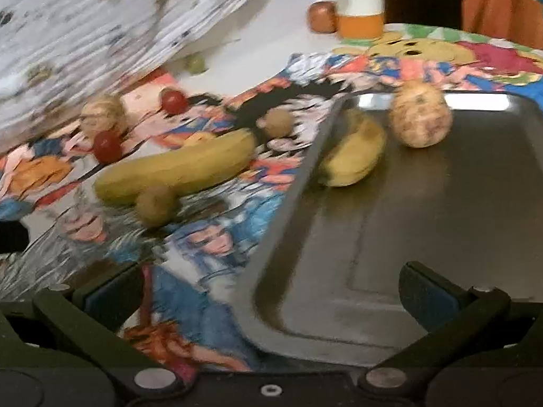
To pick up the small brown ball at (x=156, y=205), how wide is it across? I'd estimate 29 mm.
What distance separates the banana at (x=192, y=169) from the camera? Estimated at 273 mm.
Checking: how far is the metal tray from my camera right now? It's about 228 mm away.
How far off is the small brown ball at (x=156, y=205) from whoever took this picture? Roughly 250 mm.
